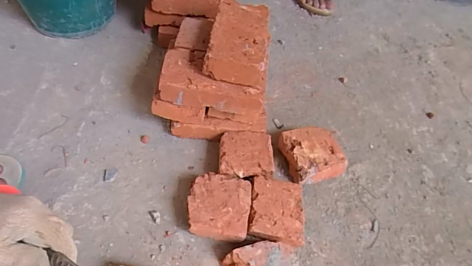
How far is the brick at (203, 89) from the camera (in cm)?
64.0
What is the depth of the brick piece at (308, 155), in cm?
68.0
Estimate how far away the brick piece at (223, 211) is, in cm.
59.1
